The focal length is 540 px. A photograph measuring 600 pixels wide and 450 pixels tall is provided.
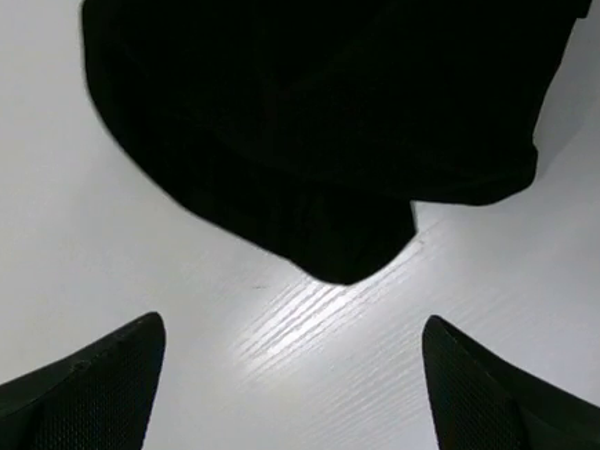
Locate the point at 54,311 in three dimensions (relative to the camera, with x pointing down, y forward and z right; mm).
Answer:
(70, 437, -198)

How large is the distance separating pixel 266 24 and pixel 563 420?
0.979 feet

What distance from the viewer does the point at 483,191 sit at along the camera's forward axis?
0.30m

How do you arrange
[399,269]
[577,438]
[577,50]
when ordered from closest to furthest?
[577,438]
[577,50]
[399,269]

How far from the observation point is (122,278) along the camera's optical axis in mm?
406

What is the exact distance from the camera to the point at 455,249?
12.20 inches

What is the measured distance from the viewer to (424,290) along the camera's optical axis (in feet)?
1.05

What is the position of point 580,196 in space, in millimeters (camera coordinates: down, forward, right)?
(-15, 282, 148)

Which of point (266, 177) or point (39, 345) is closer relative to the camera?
point (266, 177)

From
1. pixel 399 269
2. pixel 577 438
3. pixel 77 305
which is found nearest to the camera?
pixel 577 438

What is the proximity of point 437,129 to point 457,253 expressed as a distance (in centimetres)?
7.3

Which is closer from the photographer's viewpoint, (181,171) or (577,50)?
(577,50)

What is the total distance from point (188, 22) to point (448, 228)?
20.8 centimetres

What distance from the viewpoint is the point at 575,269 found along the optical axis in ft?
0.94

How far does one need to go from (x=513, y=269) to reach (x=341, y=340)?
115mm

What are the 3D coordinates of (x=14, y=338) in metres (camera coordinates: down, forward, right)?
(0.097, 0.460, -0.244)

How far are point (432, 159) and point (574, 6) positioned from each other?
101 mm

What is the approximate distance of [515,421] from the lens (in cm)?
7.9

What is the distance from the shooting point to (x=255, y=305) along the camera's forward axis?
36.5 centimetres

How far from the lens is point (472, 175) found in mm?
291

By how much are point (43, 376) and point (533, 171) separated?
26.3 cm

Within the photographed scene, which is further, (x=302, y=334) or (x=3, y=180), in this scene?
(x=3, y=180)

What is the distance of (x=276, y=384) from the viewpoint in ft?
1.21
